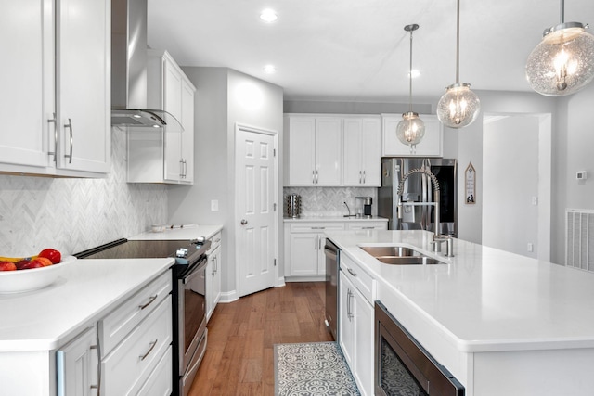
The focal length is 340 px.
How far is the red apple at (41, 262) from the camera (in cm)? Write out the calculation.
Edge pixels: (32, 262), (51, 261)
Physical span ≈ 7.2 cm
Span in the image = √((51 - 32)² + (262 - 261)²) = 19 px
Distance from the camera = focal length · physical span / span in the image = 340 · 7.2 / 19 = 128.8 cm
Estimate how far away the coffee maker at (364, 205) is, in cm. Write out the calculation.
Edge pixels: (363, 196), (363, 217)
Physical span ≈ 32.0 cm
Span in the image = 217 - 196 = 21 px
Distance from the camera = focal length · physical span / span in the image = 340 · 32.0 / 21 = 518.1 cm
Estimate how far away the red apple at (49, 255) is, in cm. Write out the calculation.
Edge pixels: (40, 251), (60, 262)
Physical span ≈ 9.5 cm
Span in the image = √((60 - 40)² + (262 - 251)²) = 23 px
Distance from the camera = focal length · physical span / span in the image = 340 · 9.5 / 23 = 140.4 cm
